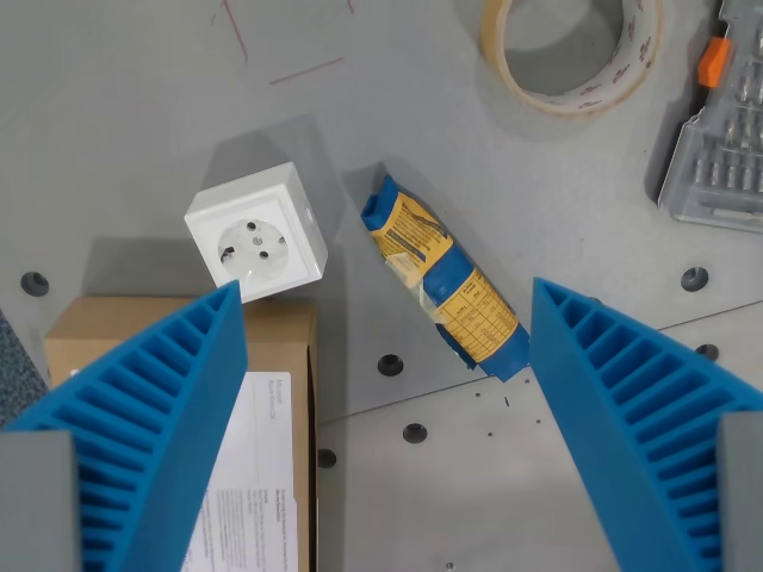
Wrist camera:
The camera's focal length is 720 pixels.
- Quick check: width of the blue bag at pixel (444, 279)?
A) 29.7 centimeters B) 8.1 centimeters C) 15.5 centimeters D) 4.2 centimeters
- D
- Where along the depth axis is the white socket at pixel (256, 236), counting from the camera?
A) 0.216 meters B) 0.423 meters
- B
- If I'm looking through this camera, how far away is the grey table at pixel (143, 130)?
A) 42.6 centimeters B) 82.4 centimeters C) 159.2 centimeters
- A
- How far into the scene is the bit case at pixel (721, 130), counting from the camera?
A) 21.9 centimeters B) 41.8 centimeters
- B
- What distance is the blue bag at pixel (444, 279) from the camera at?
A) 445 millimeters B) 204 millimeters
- A
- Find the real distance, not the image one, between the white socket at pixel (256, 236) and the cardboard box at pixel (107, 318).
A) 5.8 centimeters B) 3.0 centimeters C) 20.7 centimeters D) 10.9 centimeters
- D
